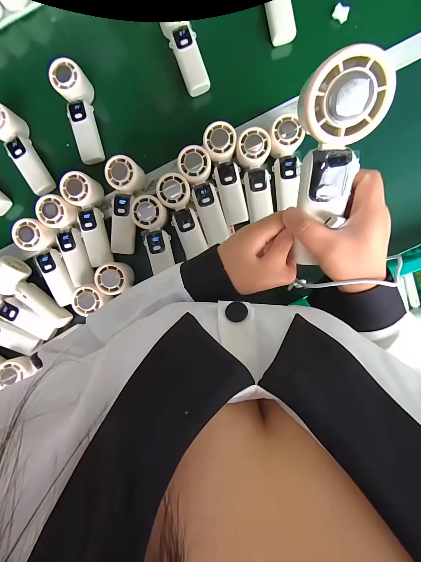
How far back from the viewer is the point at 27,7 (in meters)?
0.505

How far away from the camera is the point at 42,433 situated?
142 mm

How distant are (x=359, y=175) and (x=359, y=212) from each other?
0.108 feet

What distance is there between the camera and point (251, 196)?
1.447ft

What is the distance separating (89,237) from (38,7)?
49.8cm

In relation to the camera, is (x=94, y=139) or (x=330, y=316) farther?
(x=94, y=139)

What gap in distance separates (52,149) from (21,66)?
0.226m

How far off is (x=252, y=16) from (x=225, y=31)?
0.166 feet

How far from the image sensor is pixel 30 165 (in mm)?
474

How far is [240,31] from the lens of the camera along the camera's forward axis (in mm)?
453

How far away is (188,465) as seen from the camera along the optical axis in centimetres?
13.5

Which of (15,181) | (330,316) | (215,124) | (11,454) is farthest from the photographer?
(15,181)

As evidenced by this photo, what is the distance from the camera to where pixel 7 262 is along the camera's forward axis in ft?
1.507

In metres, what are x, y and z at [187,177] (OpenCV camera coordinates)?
(-0.040, -0.176, 0.429)

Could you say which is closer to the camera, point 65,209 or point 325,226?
point 325,226

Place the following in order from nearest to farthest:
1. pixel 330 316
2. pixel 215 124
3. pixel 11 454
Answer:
1. pixel 11 454
2. pixel 330 316
3. pixel 215 124

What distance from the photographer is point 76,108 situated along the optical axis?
454mm

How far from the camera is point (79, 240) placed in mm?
465

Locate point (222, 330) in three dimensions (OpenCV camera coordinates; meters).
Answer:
(0.010, 0.040, 0.204)

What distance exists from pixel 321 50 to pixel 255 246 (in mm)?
492

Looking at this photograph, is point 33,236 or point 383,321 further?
point 33,236

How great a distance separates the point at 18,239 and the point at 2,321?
16.1 centimetres

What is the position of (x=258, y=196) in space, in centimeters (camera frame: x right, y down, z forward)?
(8.3, -14.7, 43.6)
